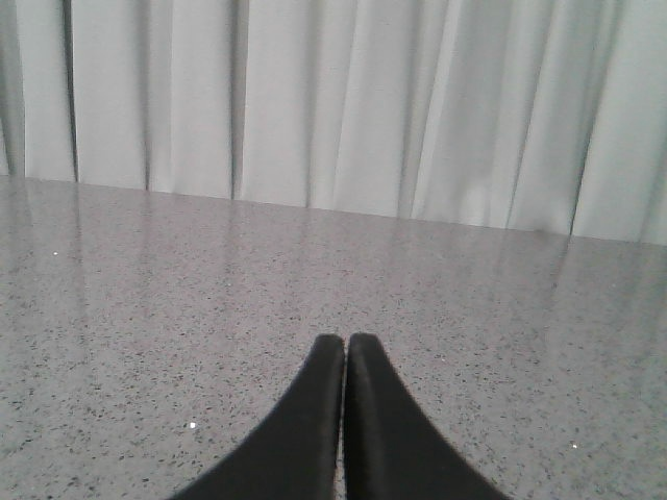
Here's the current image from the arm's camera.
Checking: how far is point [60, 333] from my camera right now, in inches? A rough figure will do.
15 inches

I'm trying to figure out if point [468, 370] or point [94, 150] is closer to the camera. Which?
point [468, 370]

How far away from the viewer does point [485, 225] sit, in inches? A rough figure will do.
30 inches

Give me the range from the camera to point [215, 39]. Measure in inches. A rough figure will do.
28 inches

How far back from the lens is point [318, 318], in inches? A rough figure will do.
17 inches

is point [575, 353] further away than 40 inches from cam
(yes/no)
no

